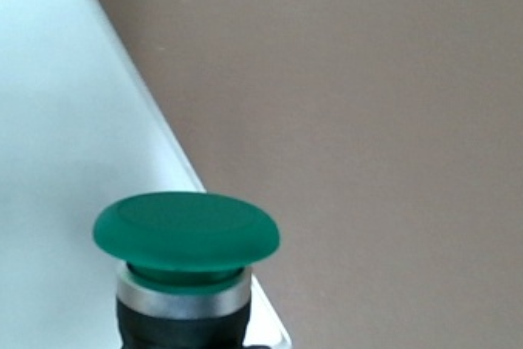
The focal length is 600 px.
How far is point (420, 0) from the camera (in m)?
0.365
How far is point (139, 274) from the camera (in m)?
0.126
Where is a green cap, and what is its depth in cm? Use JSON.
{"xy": [187, 241], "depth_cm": 12.0}
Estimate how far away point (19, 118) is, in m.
0.296
